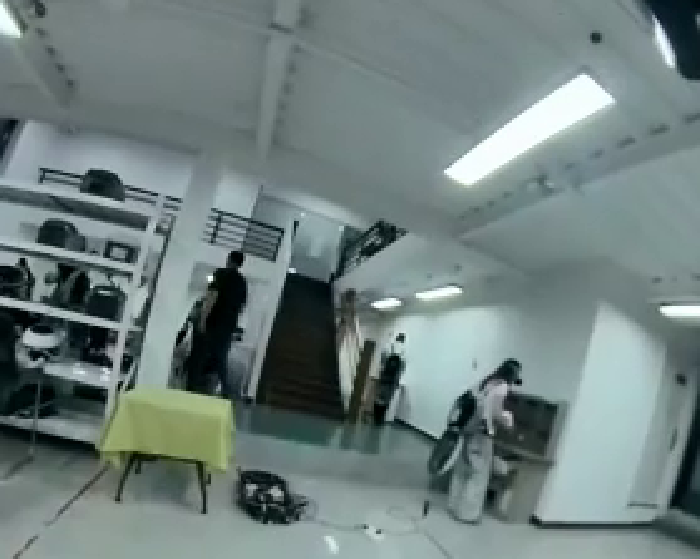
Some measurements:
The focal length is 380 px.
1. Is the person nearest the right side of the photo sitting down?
No, that person is standing.
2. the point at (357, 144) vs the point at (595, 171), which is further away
The point at (357, 144).
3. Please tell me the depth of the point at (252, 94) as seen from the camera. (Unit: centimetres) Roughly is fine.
338 centimeters.
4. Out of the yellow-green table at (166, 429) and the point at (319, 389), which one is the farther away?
The point at (319, 389).
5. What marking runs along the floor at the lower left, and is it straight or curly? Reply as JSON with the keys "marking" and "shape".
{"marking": "dark line", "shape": "straight"}
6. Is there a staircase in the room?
Yes, toward the back.
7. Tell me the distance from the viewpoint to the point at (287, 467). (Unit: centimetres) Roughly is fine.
354 centimeters.
